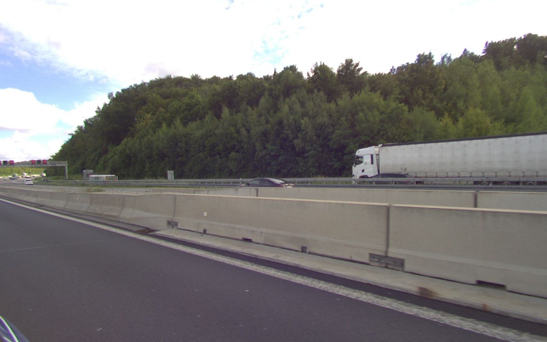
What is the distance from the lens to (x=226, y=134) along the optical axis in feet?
199

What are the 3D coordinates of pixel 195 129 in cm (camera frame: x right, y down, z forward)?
(-1754, -895, 7158)

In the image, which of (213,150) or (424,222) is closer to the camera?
(424,222)

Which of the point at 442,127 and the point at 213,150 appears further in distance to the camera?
the point at 213,150

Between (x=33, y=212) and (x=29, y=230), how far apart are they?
23.3 ft

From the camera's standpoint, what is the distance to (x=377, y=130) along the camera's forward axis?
142 ft

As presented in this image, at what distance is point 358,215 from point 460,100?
5426 cm

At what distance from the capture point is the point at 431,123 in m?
40.7

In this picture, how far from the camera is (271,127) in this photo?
52088 millimetres

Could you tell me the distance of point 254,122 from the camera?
5692 centimetres

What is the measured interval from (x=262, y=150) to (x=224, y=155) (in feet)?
36.8

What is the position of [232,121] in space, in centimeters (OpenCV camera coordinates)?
(-797, -927, 6198)

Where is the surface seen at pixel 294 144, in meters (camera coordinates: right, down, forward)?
(3.21, -3.99, 49.93)

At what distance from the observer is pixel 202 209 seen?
312 inches

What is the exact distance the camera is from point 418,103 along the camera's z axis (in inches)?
2038

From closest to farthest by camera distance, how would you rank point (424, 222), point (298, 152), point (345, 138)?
point (424, 222) < point (345, 138) < point (298, 152)

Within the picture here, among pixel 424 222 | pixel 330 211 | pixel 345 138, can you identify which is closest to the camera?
pixel 424 222

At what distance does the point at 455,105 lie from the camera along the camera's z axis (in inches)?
2025

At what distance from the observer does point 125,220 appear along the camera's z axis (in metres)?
10.6

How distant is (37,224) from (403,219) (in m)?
11.4

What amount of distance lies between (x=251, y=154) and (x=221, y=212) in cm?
4823

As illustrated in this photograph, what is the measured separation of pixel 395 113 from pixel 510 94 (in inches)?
1057
